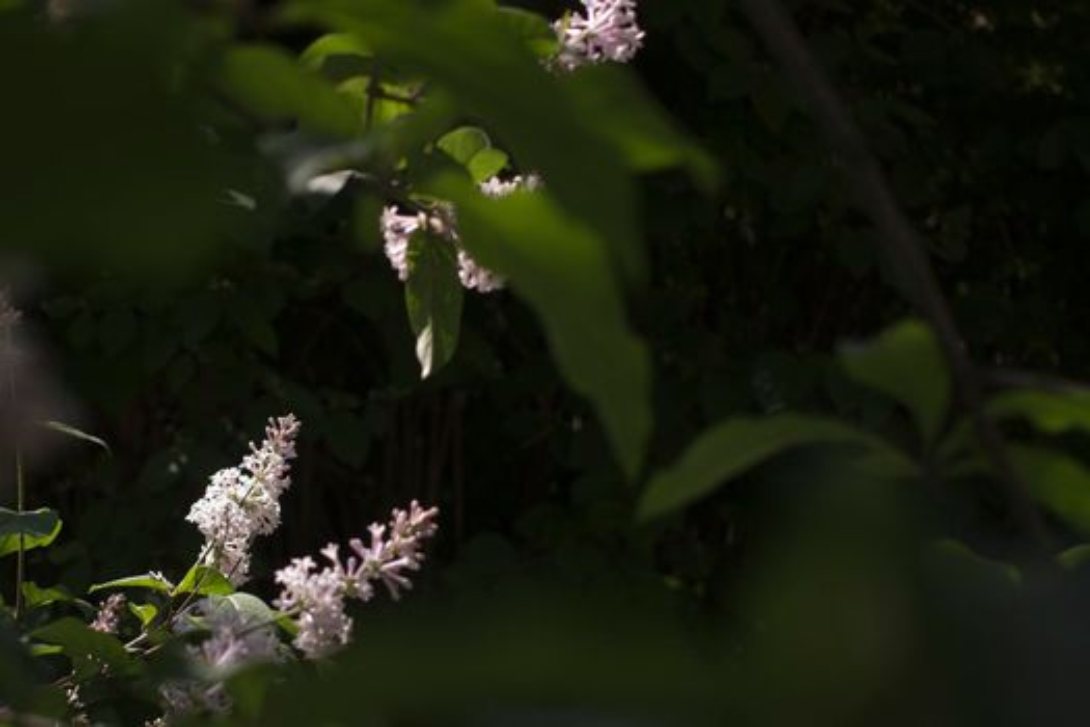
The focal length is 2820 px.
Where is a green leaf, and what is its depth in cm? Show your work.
Position in the image: (565, 302)
Edges: (451, 177), (648, 435)
Apparent size = √((648 - 451)² + (435 - 177)²) = 325 px
Physical size ≈ 8.0 cm
Distance = focal length · physical size / apparent size = 2820 · 8.0 / 325 = 69.4 cm
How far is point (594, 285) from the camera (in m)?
0.684
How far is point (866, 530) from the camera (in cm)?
59.9
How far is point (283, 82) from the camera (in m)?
0.719
